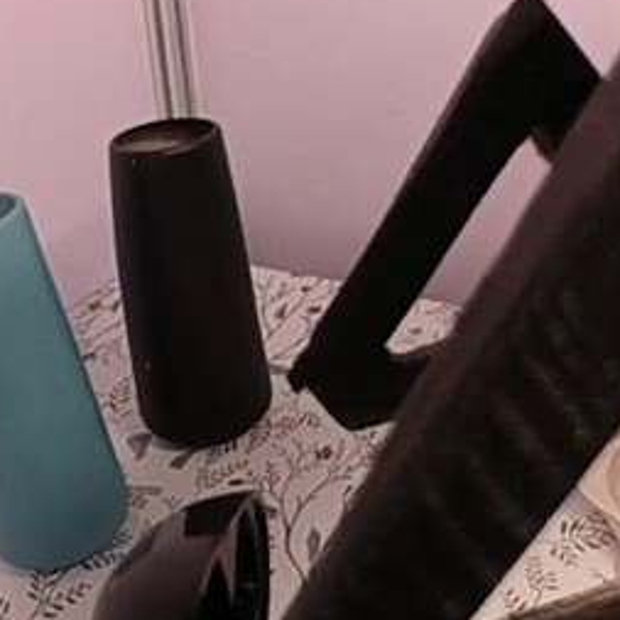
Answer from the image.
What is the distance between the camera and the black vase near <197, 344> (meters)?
0.538
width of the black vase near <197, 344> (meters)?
0.083
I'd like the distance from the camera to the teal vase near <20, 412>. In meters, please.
0.420
